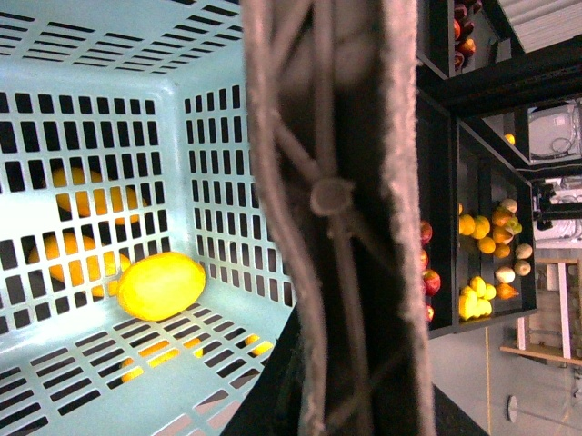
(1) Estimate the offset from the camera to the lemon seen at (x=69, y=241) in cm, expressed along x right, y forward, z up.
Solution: (-17.8, 29.0, -1.5)
